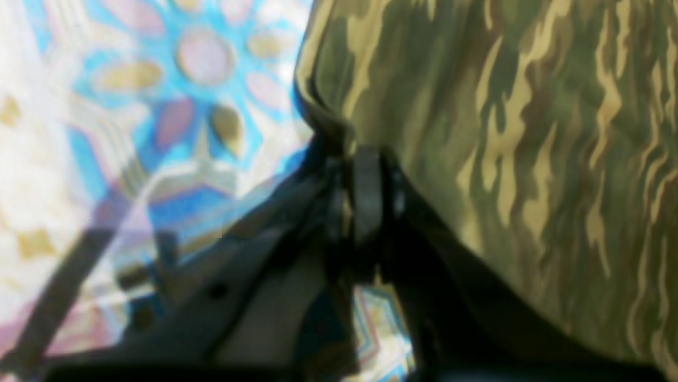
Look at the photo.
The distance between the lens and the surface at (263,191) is 114 millimeters.
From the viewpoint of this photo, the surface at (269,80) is 116 millimeters away.
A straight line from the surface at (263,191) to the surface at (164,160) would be 31 millimeters long.
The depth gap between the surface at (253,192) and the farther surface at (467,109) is 36 millimeters.
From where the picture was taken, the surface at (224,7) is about 112 millimeters away.
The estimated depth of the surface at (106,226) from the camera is 96 millimeters.
